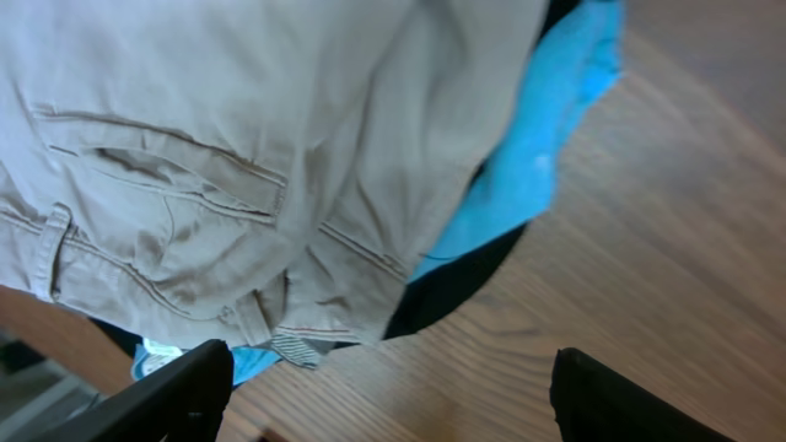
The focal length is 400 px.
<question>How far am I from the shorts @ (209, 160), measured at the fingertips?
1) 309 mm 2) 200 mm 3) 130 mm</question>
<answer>3)</answer>
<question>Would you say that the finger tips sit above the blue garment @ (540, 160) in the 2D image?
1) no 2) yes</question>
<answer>1)</answer>
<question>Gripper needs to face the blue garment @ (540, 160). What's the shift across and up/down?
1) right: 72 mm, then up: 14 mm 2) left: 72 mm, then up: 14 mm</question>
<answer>1)</answer>
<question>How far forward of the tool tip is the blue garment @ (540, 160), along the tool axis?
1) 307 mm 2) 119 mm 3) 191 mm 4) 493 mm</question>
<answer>2)</answer>
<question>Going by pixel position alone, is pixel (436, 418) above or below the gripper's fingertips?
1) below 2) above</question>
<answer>1)</answer>
